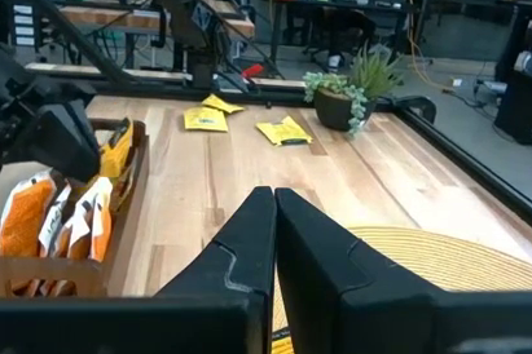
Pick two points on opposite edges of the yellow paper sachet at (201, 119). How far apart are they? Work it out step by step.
Physical size ~ 6.2 cm
Endpoints: (184, 119), (224, 119)
Apparent size = 224 - 184 = 40 px
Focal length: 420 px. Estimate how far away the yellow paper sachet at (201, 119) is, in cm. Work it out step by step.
Distance = focal length * physical size / apparent size = 420 * 6.2 / 40 = 65.1 cm
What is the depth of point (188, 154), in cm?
55.3
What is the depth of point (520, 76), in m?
3.26
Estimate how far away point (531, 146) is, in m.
3.17
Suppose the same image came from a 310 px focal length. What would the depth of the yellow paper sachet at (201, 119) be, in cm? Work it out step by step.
Distance = focal length * physical size / apparent size = 310 * 6.2 / 40 = 48.0 cm
